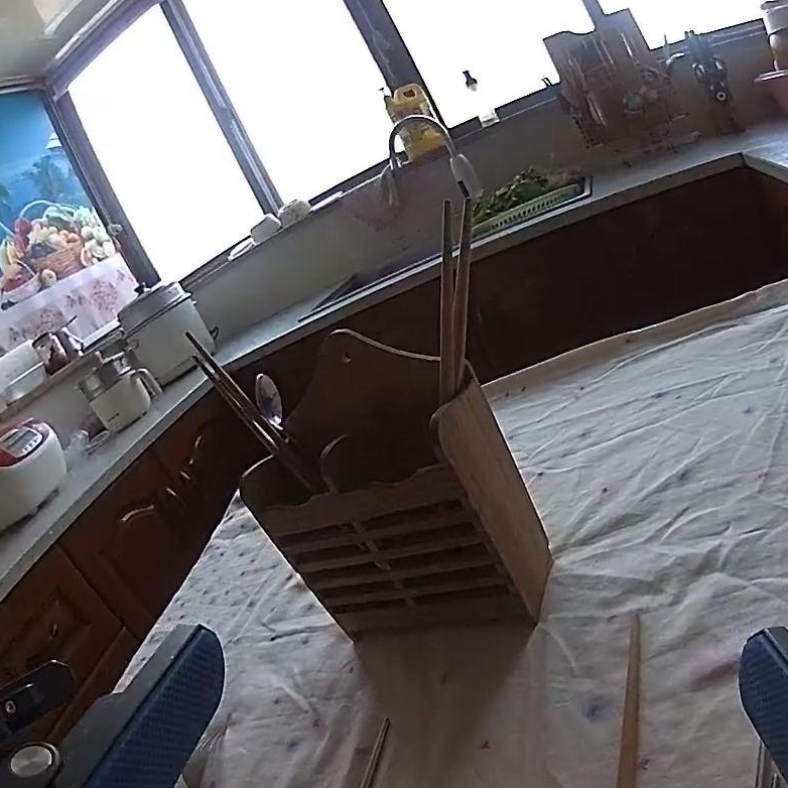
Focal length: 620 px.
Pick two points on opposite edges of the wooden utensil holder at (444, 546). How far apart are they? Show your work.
Physical size ≈ 18.6 cm
Edge pixels: (321, 354), (446, 628)
Apparent size = √((446 - 321)² + (628 - 354)²) = 301 px
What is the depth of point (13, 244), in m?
1.66
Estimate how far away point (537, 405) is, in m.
0.60
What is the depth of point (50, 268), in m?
1.81
